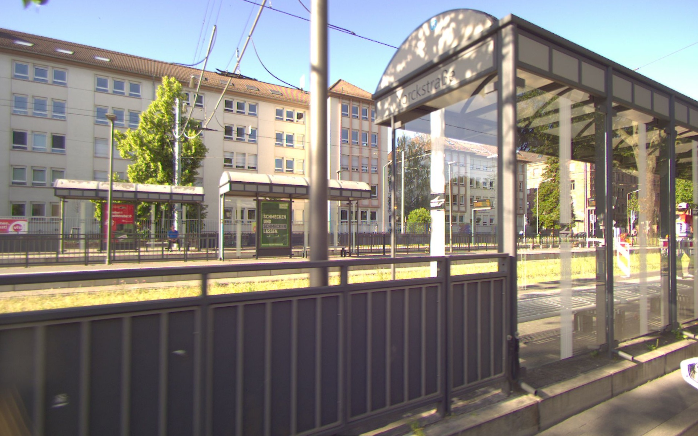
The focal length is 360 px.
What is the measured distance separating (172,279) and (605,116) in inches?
393

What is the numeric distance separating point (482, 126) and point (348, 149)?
4131 centimetres

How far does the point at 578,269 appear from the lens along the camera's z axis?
12.5 metres

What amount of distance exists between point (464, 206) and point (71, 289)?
59282 millimetres

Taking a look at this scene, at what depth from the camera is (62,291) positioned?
24.9ft

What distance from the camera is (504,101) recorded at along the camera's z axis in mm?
2565

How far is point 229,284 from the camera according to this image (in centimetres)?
918

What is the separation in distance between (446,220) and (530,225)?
15564 millimetres

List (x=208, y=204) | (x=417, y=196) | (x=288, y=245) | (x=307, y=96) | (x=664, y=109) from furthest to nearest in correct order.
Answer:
(x=417, y=196), (x=208, y=204), (x=288, y=245), (x=664, y=109), (x=307, y=96)

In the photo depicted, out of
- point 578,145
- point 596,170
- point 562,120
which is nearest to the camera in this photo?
point 562,120

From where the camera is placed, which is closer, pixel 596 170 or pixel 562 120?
pixel 562 120

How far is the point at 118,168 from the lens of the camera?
3775 centimetres

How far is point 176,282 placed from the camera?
9098mm

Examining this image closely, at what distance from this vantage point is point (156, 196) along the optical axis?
1601cm

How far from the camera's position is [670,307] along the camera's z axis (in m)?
4.01

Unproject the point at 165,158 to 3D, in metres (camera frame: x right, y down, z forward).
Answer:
(-16.50, -5.24, 31.71)

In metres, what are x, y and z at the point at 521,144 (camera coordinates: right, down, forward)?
(2.68, -1.16, 5.63)

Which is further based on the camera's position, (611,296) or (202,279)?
(202,279)

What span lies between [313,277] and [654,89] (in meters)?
8.62

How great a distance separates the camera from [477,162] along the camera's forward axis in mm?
65370

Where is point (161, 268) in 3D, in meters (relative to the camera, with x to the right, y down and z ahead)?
(-5.16, 1.24, 9.69)

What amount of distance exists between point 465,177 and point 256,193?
53.8 metres

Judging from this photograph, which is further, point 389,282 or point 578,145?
point 389,282
